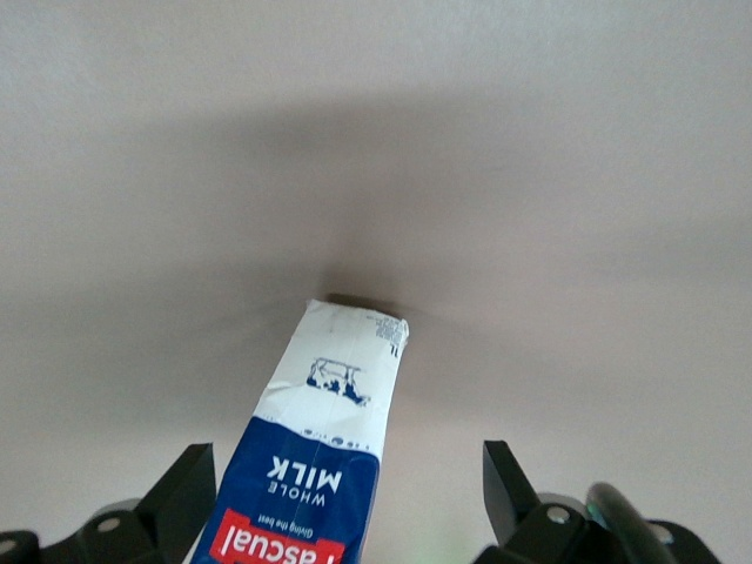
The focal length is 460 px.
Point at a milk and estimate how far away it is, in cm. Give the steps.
Location: (335, 401)
Opposite edges: (246, 427), (379, 462)
Size in pixels = sqrt((379 - 246)^2 + (462 - 427)^2) = 138 px
Physical size ≈ 6.0 cm
Depth = focal length * physical size / size in pixels = 460 * 6.0 / 138 = 20.0 cm
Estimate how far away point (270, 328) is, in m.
0.351
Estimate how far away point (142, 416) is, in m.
0.407
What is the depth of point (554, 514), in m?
0.104
